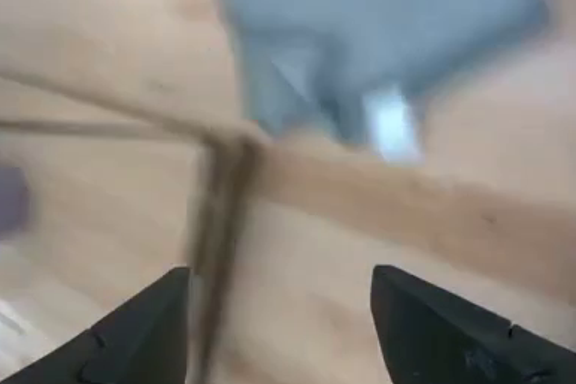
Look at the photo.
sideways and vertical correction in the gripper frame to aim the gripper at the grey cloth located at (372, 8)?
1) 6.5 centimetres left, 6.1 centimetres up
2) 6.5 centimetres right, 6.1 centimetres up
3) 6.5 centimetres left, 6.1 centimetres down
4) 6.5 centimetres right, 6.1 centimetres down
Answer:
2) 6.5 centimetres right, 6.1 centimetres up
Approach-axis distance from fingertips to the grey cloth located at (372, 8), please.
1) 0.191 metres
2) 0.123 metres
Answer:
1) 0.191 metres
